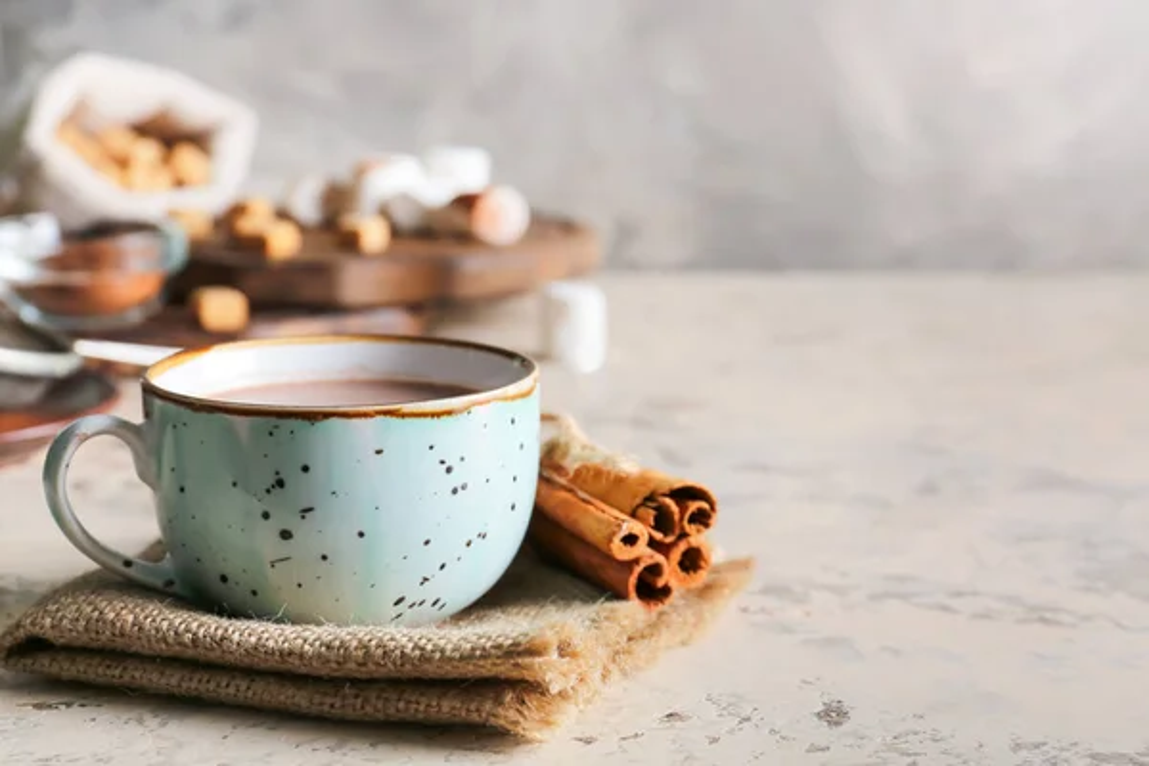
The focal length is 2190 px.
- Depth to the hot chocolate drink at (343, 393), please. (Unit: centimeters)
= 58.8
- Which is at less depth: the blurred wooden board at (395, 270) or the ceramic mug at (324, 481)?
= ceramic mug
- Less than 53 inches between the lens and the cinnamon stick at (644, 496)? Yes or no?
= yes
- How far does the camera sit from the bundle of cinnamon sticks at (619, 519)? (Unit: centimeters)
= 57.2
